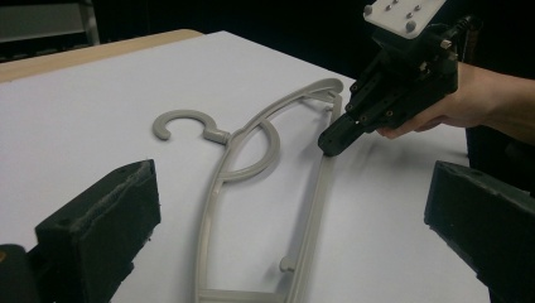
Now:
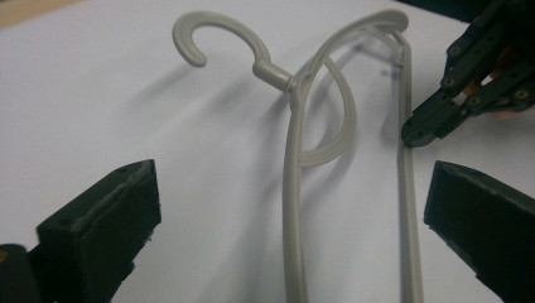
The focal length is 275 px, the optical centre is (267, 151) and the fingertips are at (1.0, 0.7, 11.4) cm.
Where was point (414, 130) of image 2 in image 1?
[325, 138]
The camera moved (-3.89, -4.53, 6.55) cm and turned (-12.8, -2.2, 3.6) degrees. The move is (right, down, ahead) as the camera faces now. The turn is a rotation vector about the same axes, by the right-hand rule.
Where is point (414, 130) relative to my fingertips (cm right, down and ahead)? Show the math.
Match in image 1: (325, 138)
Lens distortion: small
Corrected for the turn = (325, 138) rotated by (12.8, 2.2, -3.6) degrees = (336, 70)
Shift in x = 336 - 414 = -78 px
Pixels from centre = 336 - 267 = 69 px
Depth = (focal length * move right - pixels from centre * move ahead) / shift = (275 * (-3.89) - 69 * 6.55) / (-78) = (-1069.75 - 451.95) / (-78) = -1521.7 / (-78) = 19.5 cm
Right of the camera = (x - centre x) * depth / focal length = (414 - 267) * 19.5 / 275 = 10.4 cm
Down from the camera = (y - centre y) * depth / focal length = (130 - 151) * 19.5 / 275 = -1.5 cm
From the fingertips = (right, down, depth) - fingertips = (10.4, -1.5, 19.5) - (1.0, 0.7, 11.4) = (9.4, -2.2, 8.1) cm
Between the fingers? no
